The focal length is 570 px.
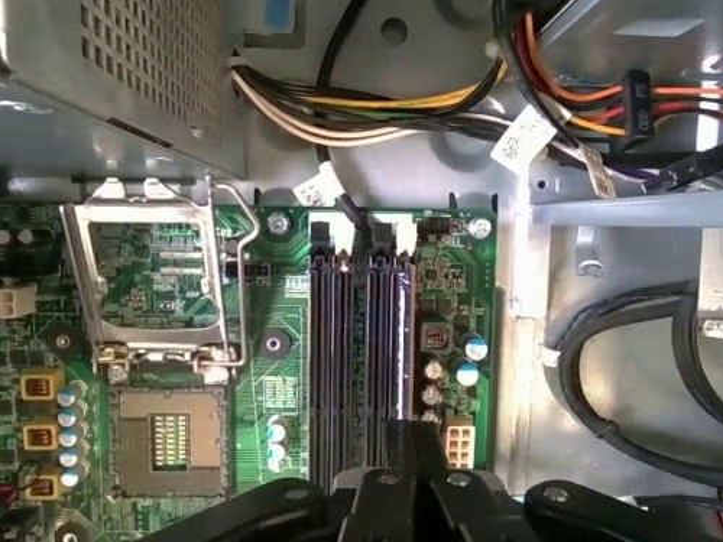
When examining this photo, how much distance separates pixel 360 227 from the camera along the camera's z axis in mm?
198

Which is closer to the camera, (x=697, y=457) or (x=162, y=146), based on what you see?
(x=162, y=146)

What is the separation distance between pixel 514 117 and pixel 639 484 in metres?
0.158

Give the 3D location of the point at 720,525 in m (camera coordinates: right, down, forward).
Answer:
(0.146, 0.104, 0.225)

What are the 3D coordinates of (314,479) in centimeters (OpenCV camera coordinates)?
(-1.7, 7.6, 20.6)

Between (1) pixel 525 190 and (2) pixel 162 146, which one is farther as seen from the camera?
(1) pixel 525 190

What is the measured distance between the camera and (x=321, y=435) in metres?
0.205

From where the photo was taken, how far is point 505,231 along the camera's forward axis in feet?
0.705

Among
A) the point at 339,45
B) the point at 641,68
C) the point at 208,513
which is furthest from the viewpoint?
the point at 339,45

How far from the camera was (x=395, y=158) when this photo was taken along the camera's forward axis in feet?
0.697

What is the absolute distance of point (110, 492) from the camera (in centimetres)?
20.9

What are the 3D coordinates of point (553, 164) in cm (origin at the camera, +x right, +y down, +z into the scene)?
(7.1, -3.9, 21.0)

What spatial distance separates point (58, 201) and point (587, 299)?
20.1cm

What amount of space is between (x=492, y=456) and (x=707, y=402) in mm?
81

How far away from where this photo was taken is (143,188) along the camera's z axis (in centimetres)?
17.4

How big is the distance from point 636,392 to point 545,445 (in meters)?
0.044

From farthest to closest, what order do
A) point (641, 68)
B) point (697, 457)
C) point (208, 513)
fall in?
point (697, 457)
point (641, 68)
point (208, 513)

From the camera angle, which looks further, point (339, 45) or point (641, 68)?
point (339, 45)

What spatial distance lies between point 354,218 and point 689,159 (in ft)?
0.367

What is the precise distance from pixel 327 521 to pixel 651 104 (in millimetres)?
161

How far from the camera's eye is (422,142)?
0.213 metres

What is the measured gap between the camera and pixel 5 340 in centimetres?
20.3

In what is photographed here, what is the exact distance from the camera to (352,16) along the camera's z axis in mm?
207
